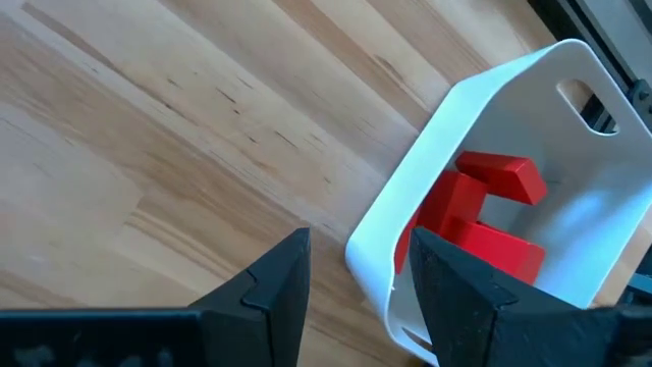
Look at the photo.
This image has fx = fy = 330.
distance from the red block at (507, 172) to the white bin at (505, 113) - 7.9 centimeters
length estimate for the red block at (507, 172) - 6.4 centimeters
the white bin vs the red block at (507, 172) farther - the white bin
